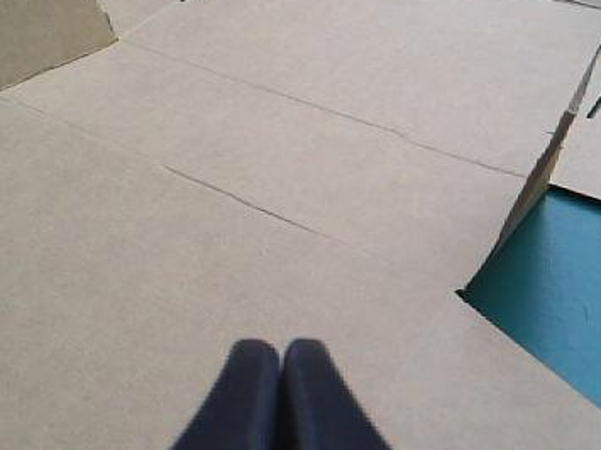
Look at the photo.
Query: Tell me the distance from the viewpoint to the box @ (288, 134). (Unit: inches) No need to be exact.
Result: 17 in
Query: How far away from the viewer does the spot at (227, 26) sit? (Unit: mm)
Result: 528 mm
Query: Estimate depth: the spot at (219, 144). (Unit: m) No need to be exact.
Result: 0.43 m
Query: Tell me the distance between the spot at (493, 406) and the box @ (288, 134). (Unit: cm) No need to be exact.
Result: 19 cm
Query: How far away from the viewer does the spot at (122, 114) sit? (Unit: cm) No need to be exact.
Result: 46 cm
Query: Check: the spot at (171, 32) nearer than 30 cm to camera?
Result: no
